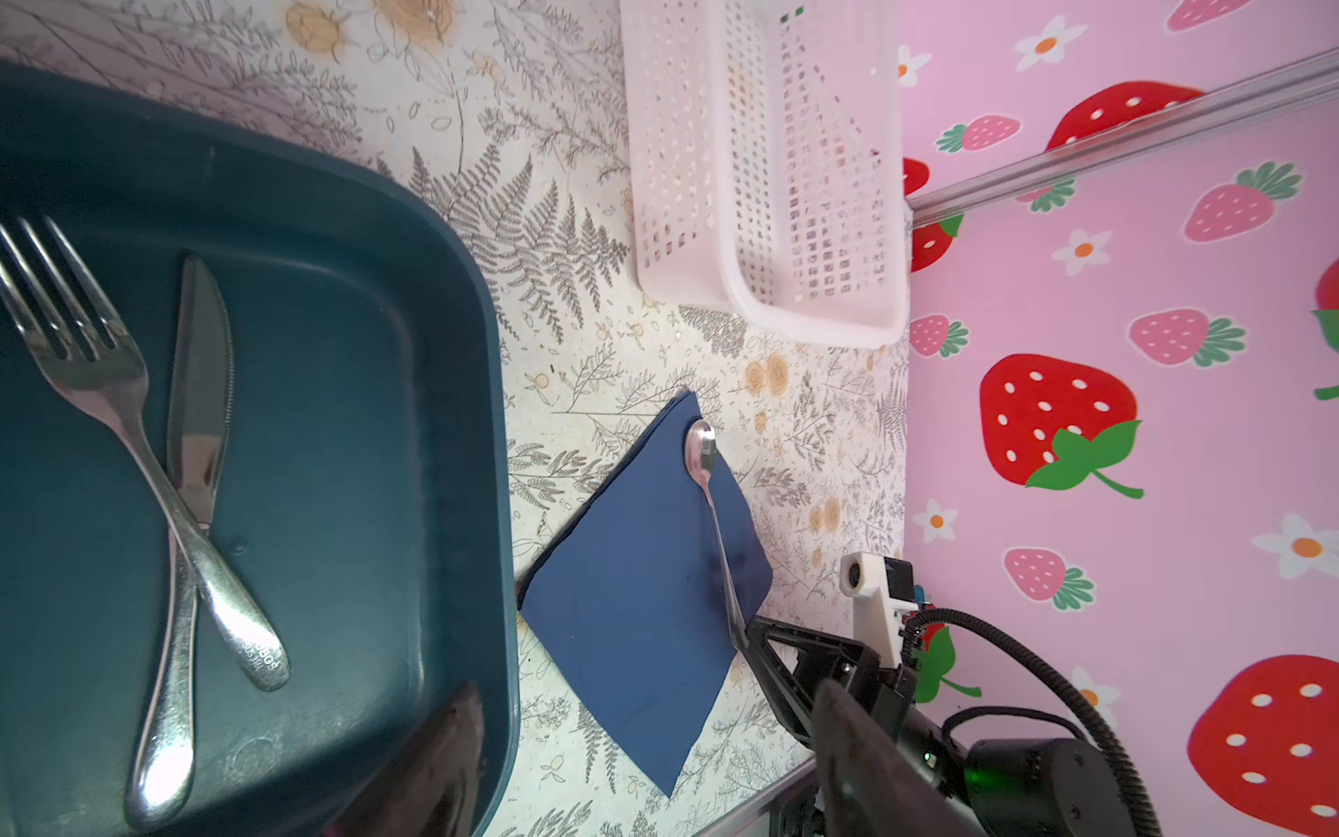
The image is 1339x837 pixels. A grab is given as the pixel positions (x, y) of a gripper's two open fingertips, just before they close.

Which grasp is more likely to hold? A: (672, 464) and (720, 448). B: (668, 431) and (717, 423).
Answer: A

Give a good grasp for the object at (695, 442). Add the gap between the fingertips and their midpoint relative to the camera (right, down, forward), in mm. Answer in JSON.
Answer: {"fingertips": [[669, 460], [723, 451]], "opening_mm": 66, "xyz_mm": [37, 12, 371]}

